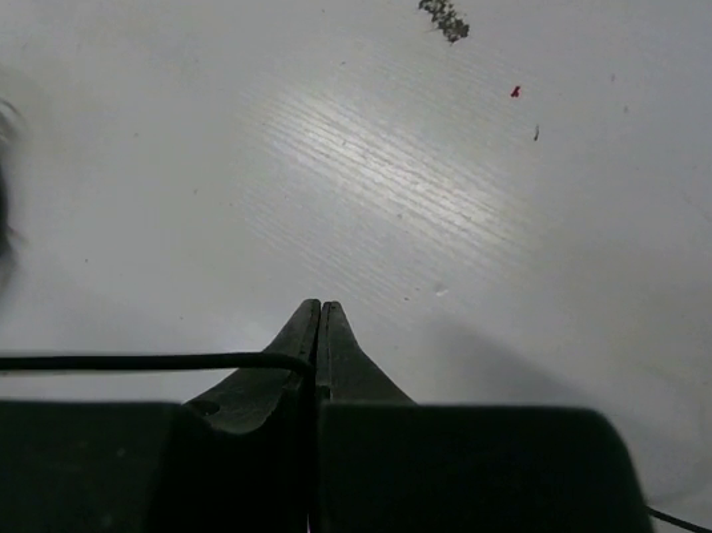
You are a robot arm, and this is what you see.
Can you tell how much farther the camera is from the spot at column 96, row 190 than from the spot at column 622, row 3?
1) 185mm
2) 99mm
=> 2
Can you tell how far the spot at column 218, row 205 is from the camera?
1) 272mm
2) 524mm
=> 1
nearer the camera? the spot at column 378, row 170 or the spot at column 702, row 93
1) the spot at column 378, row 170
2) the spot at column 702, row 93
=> 2
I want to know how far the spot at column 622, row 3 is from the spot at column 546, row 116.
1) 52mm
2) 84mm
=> 1
